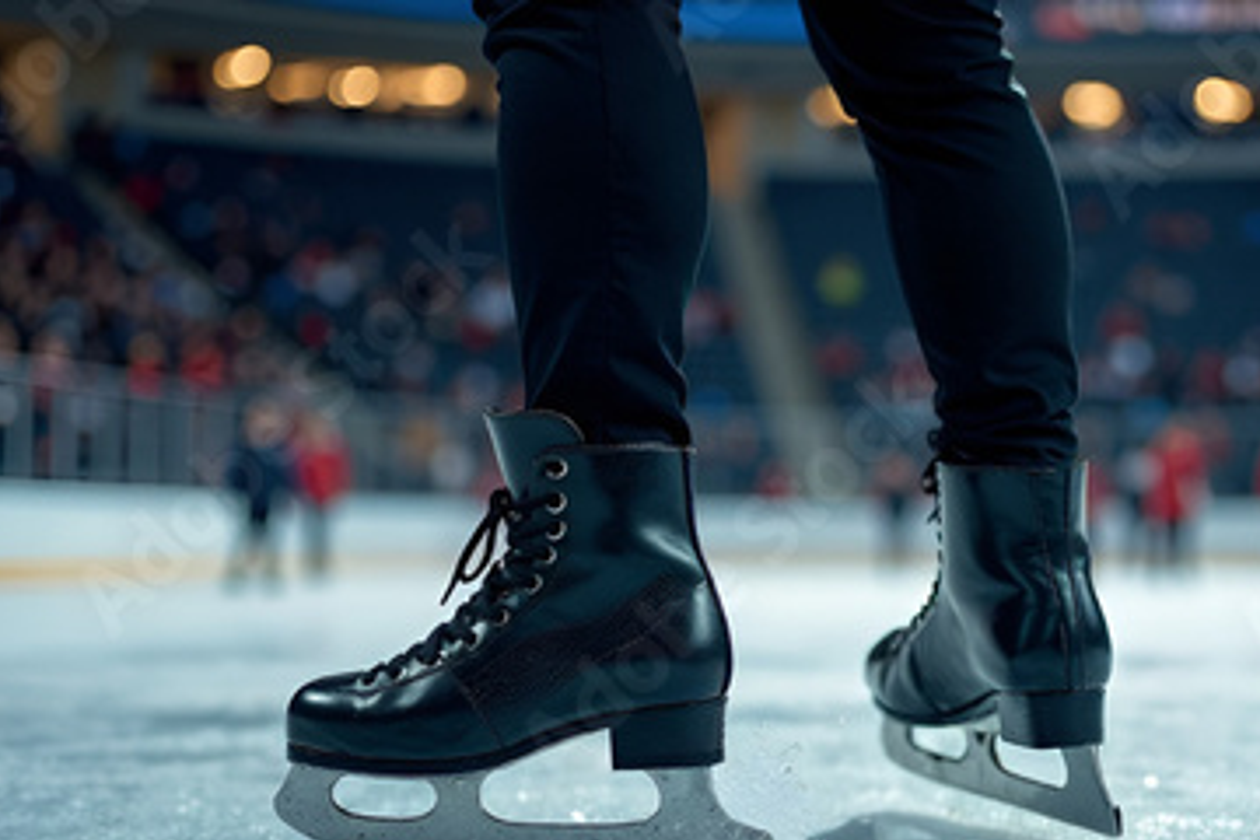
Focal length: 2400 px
Find out if the skate heel @ [670, 736] is farther than 1 metre from the camera
(a) No
(b) Yes
Answer: (b)
What depth does the camera see the black ice skate @ [544, 670] at?
(a) 0.4 metres
(b) 1.5 metres
(c) 2.9 metres
(d) 0.7 metres
Answer: (b)
Checking: how far is the skate boot laces @ [498, 579] from my camera right now?
(a) 4.4 metres
(b) 1.5 metres
(c) 2.5 metres
(d) 7.5 metres
Answer: (b)
Depth reading at the point at [957, 152]?
(a) 1.6 metres
(b) 7.6 metres
(c) 3.5 metres
(d) 0.7 metres
Answer: (a)
Is the point at [978, 236] less than 2 metres out from the lens?
(a) Yes
(b) No
Answer: (a)
For this image, determine the depth of the point at [999, 309].
(a) 2.5 metres
(b) 4.1 metres
(c) 1.6 metres
(d) 6.5 metres
Answer: (c)
Camera distance of the point at [652, 740]?
(a) 0.7 metres
(b) 1.5 metres
Answer: (b)
